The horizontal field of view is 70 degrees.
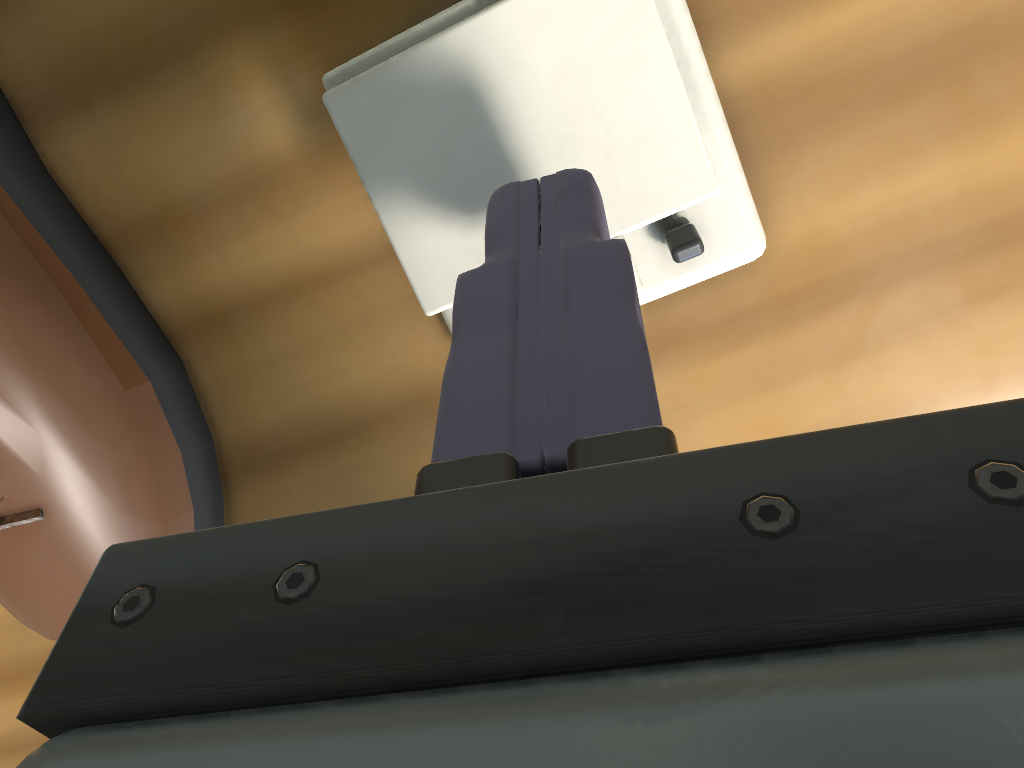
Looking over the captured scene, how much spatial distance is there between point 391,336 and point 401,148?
0.10 m

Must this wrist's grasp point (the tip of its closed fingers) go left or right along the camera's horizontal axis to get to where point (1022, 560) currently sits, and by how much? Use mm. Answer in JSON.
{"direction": "right", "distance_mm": 28}

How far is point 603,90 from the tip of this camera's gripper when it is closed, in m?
0.04

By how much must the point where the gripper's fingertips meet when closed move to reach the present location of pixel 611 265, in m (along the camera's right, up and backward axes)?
(0.006, -0.013, 0.040)

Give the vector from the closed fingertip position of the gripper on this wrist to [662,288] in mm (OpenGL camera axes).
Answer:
(41, 1, -88)

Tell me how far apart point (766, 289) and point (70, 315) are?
23.6 cm

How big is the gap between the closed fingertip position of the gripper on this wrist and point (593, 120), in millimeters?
38

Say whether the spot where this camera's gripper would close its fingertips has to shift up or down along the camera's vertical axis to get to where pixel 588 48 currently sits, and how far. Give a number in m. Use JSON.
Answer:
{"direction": "up", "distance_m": 0.046}

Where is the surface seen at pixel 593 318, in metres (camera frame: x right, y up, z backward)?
(0.011, 0.009, -0.102)

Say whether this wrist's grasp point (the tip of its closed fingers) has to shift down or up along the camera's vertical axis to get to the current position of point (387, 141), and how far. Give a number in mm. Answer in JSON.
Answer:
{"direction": "up", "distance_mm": 29}

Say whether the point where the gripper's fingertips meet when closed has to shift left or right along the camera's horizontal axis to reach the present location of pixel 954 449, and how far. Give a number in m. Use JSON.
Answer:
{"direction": "right", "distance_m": 0.028}

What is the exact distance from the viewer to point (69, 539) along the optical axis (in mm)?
246

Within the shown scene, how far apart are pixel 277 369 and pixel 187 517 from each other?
0.07 m

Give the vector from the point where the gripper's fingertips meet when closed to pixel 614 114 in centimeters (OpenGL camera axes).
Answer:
(1.5, 3.2, -1.8)

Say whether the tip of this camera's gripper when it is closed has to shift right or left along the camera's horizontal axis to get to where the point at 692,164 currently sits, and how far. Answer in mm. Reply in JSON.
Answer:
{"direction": "right", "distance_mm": 33}

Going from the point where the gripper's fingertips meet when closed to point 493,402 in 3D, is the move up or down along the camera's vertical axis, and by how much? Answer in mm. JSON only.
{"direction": "down", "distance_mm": 33}

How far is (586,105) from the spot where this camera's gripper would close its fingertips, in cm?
4.0

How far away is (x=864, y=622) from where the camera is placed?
52 mm

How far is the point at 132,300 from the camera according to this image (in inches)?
10.65

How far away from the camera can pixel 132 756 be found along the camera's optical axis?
0.06m
